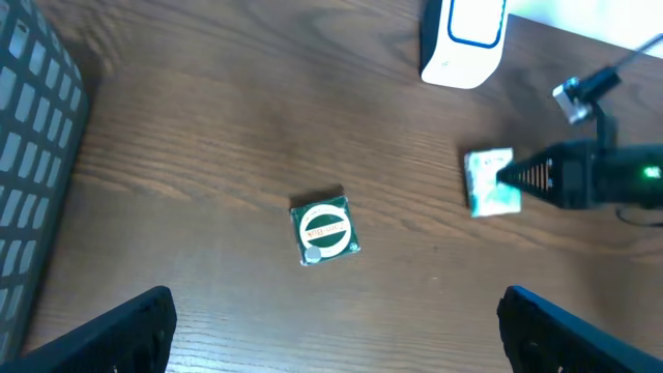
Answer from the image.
The estimated depth of point (416,315) from the camera is 15.5 inches.
Looking through the camera, point (483,316) is about 16.2 inches away.
Seen from the camera, point (613,61) lies at a depth of 21.6 inches.
Along the camera's viewing axis, point (345,312) is 14.8 inches out.
Point (224,110) lies at a distance from point (241,201) of about 4.3 inches.
Along the camera's viewing axis, point (224,110) is 15.3 inches out.
